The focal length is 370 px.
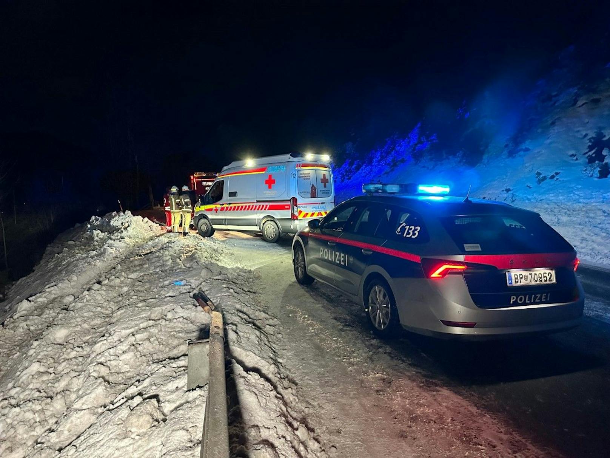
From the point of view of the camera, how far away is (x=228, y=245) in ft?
32.3

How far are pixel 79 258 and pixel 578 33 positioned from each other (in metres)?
27.8

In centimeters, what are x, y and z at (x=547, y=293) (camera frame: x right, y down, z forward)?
(229, 60, 350)

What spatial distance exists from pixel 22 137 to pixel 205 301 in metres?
78.1

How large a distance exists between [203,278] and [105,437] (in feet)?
11.6

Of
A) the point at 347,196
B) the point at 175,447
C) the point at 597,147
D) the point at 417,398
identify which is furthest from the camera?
the point at 347,196

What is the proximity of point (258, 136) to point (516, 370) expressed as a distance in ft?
193

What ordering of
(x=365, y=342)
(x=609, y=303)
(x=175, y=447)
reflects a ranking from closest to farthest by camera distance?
(x=175, y=447) < (x=365, y=342) < (x=609, y=303)

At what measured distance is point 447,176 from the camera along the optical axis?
67.6 feet

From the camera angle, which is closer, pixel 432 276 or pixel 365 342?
pixel 432 276

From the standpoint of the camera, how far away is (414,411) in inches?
122

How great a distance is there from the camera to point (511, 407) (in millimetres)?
3117

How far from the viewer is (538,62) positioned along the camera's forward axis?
22109 mm

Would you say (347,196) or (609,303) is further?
(347,196)

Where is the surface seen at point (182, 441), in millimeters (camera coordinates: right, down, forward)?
(-815, 1413, 2467)

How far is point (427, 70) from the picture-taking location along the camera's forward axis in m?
32.1

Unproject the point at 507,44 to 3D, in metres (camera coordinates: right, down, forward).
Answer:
(14.04, -12.76, 25.66)

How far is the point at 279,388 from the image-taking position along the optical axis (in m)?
3.36

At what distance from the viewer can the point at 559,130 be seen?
1706 cm

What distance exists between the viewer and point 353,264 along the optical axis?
15.8 ft

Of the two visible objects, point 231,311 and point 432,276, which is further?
point 231,311

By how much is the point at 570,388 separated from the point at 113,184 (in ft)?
133

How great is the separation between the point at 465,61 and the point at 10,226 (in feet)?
126
